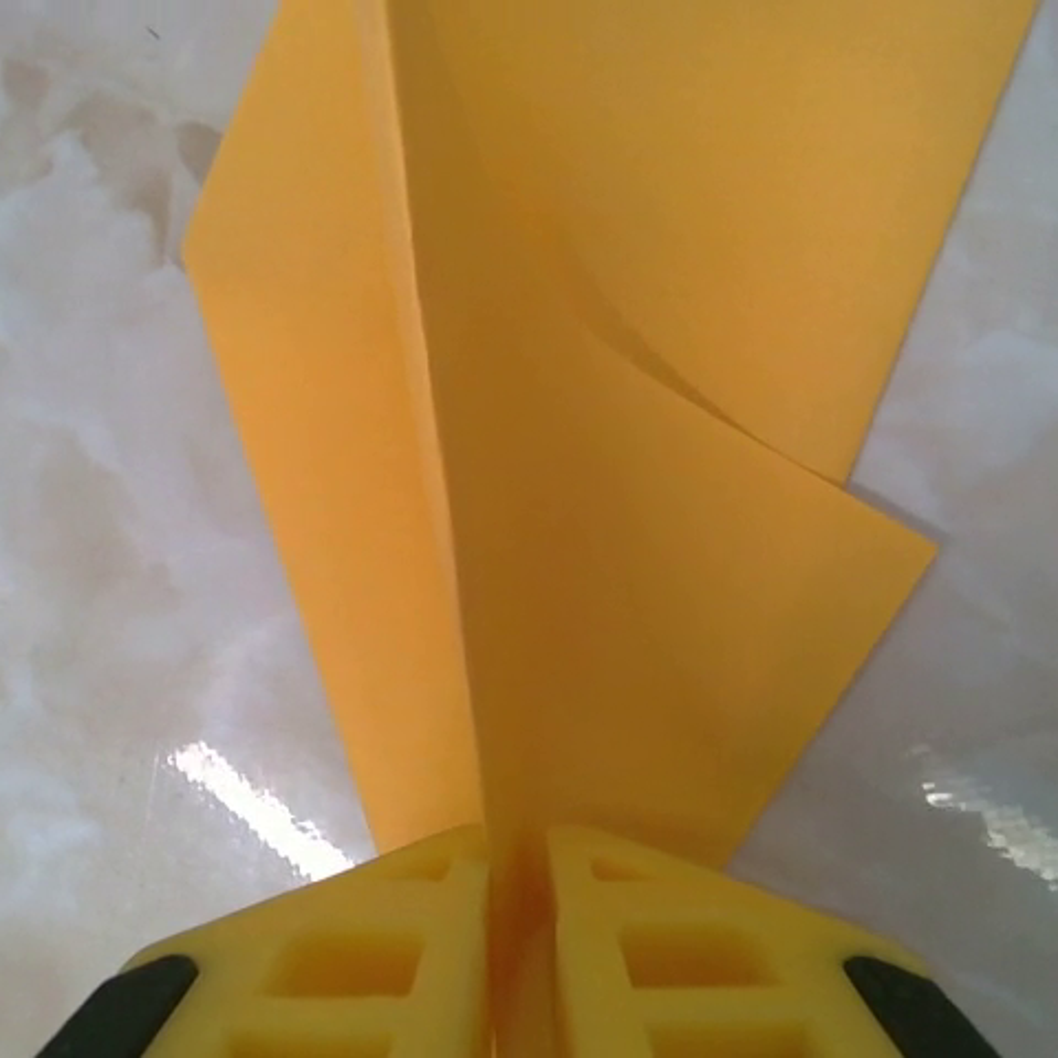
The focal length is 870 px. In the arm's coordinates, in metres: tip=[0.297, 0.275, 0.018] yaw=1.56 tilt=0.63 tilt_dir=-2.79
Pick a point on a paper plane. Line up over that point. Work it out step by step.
Paper plane: pixel (697, 441)
Spot straight below the gripper: (538, 854)
Offset right in the image ≈ 0.020 m
Offset up in the image ≈ 0.046 m
Image right, in the arm's axes = (cos(yaw), sin(yaw)) = (cos(1.56), sin(1.56)) = (0.011, 1.000)
Image up, in the arm's axes = (-sin(yaw), cos(yaw)) = (-1.000, 0.011)
Move = offset right · image right + offset up · image up = 0.020 · (0.011, 1.000) + 0.046 · (-1.000, 0.011) = (-0.046, 0.021) m
Goal = tip + move = (0.297, 0.275) + (-0.046, 0.021) = (0.251, 0.296) m
Length of the move = √((-0.046)² + 0.021²) = 0.051 m
Lined up before the move (within 0.02 m)? 0.051 ≥ 0.02, so no
